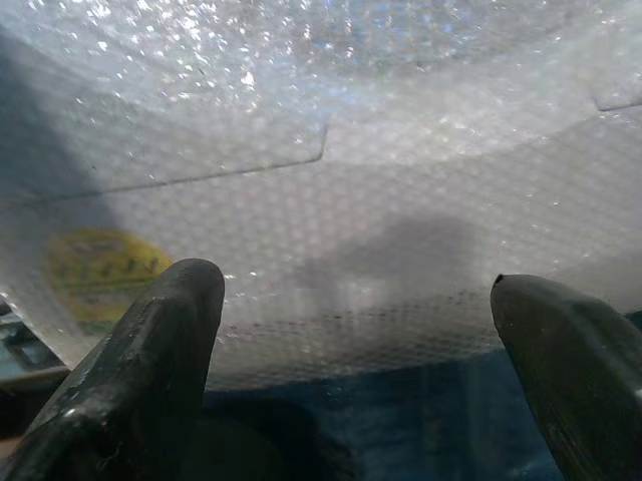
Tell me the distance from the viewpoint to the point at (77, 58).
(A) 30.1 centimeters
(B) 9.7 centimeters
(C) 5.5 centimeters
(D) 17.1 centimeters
D
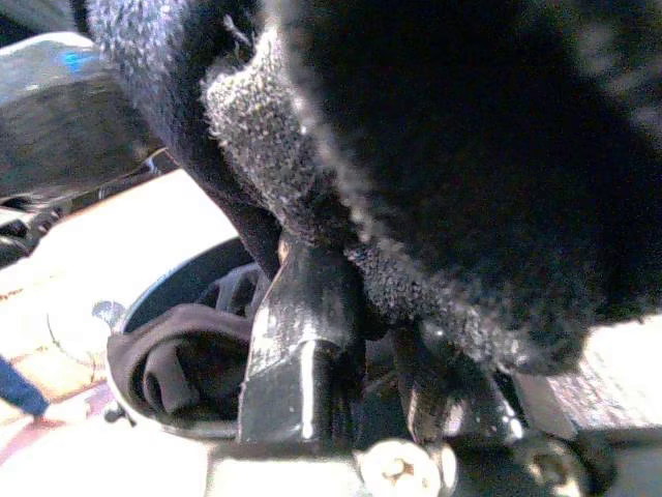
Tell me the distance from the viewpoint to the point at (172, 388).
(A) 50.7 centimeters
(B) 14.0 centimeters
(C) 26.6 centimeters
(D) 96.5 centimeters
C
